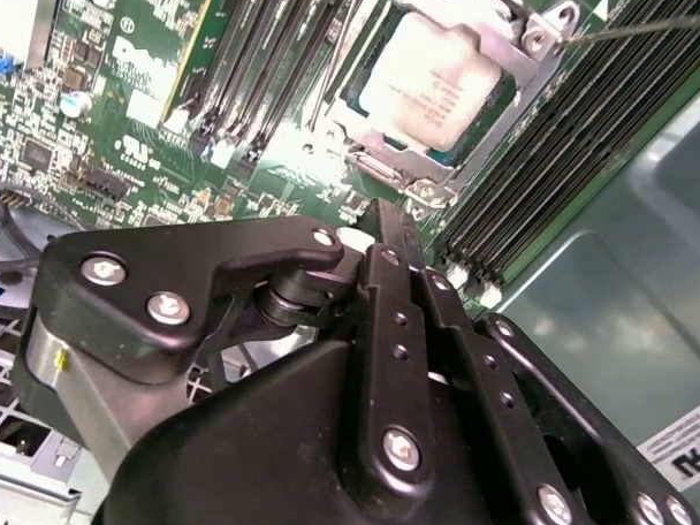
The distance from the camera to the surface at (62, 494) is 204mm.
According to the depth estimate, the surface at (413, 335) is 94mm from the camera.
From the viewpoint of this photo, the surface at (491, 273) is 215mm away.
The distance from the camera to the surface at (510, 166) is 195mm.
